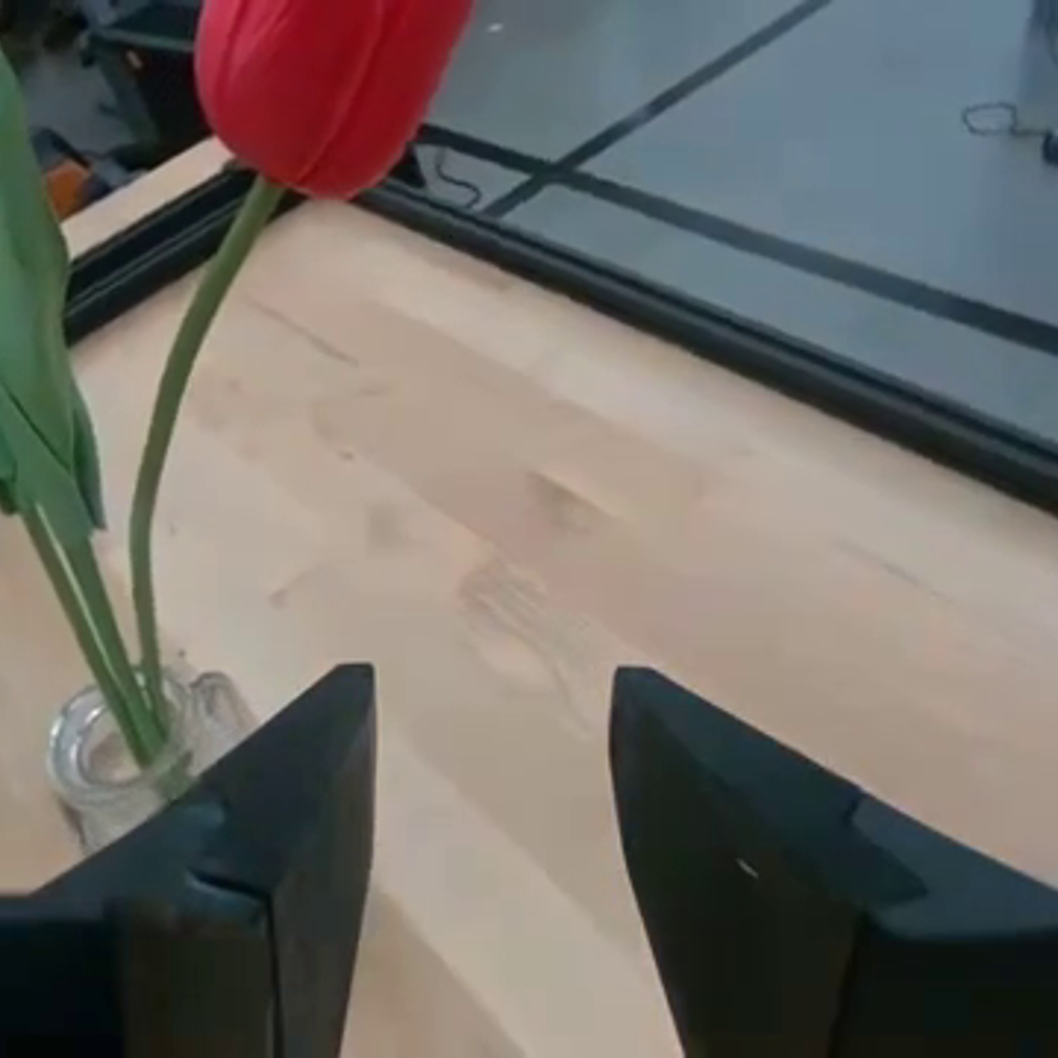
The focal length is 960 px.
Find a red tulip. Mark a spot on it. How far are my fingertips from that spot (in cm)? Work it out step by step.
Where the fingertips would meet: pixel (502, 697), depth: about 10.9 cm
Red tulip: pixel (318, 69), depth: about 12.7 cm
Ahead = object depth - fingertip depth = 12.7 - 10.9 = 1.8 cm
Right of the fingertips: about -2.3 cm
Down from the fingertips: about -8.1 cm
Distance = sqrt(ahead^2 + right^2 + down^2) = sqrt(1.8^2 + (-2.3)^2 + (-8.1)^2) = 8.6 cm
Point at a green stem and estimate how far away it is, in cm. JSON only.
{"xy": [148, 498], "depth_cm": 21.6}
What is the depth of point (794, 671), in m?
0.365
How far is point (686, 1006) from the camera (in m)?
0.084
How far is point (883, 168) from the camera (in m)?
2.044
